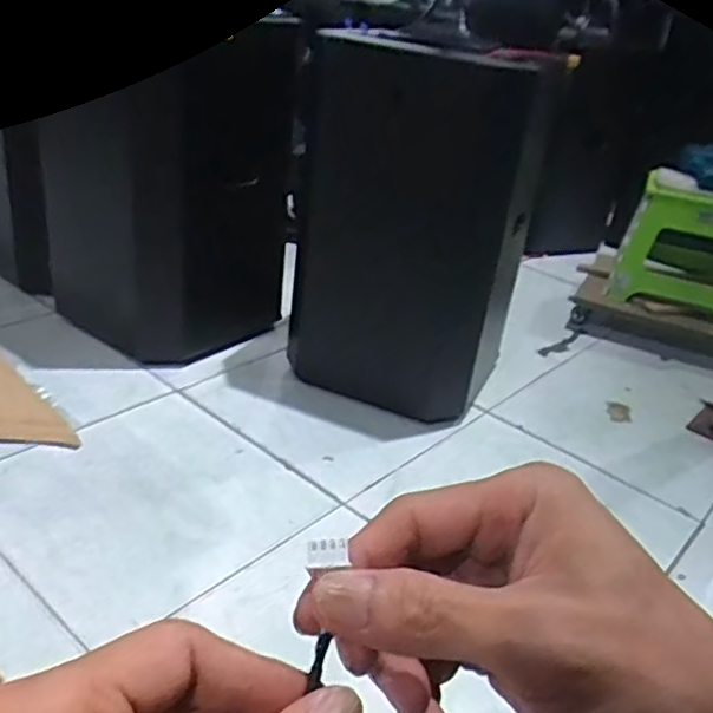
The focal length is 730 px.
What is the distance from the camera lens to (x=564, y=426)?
125.6 centimetres

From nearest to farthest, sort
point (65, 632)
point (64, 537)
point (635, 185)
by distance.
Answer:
point (65, 632) < point (64, 537) < point (635, 185)

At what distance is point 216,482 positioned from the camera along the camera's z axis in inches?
41.45

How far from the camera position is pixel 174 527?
38.27 inches

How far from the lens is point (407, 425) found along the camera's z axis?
1.233m

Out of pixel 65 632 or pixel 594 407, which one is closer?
pixel 65 632

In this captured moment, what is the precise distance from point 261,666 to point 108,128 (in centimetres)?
112.5

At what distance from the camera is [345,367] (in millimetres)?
1235

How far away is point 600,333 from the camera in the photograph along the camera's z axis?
5.504 ft

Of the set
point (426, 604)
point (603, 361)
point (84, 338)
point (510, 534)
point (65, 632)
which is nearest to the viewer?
point (426, 604)

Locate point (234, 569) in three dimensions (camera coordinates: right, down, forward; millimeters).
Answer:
(-155, 270, 923)

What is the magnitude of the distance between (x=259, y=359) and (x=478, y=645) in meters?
1.186

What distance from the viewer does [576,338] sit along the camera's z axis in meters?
1.653

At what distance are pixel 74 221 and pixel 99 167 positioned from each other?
14.4cm

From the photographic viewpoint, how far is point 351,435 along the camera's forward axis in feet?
3.891

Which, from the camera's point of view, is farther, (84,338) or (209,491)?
(84,338)

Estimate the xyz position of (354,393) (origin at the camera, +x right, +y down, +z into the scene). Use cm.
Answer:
(-0.3, 6.4, 124.7)

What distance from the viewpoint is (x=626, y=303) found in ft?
5.324

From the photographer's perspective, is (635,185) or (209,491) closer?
(209,491)

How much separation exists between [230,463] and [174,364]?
0.276 meters

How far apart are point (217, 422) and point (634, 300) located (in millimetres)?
984

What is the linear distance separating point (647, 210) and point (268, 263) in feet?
2.806

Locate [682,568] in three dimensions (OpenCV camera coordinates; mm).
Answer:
(482, 313, 1076)
